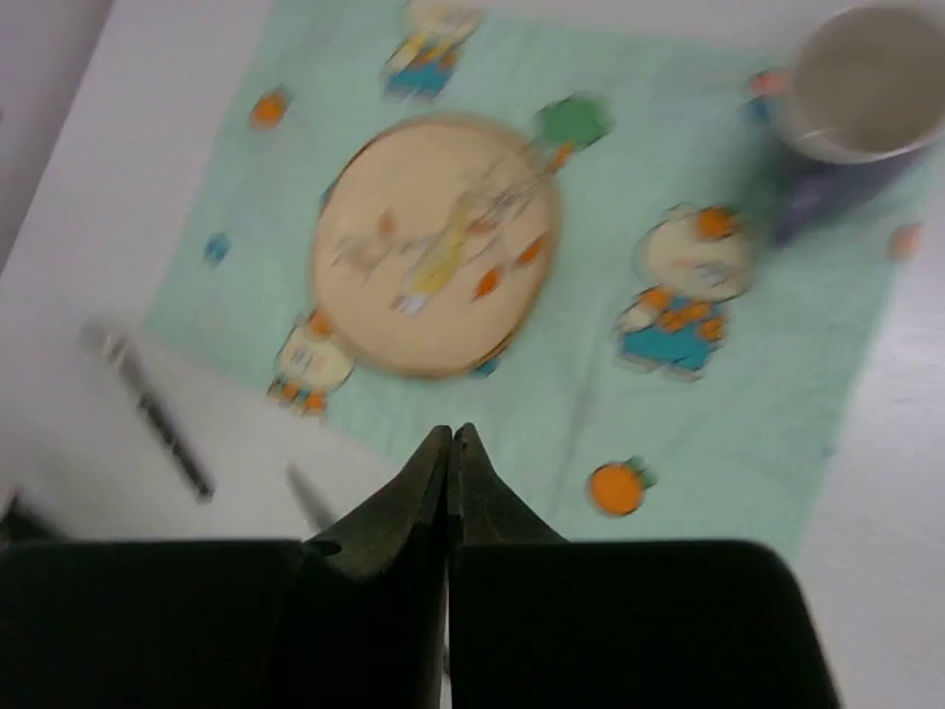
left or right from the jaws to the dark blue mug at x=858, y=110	Right.
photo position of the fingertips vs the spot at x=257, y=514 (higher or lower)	Higher.
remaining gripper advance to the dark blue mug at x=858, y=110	21.2 cm.
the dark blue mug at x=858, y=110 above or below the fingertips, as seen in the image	Above.
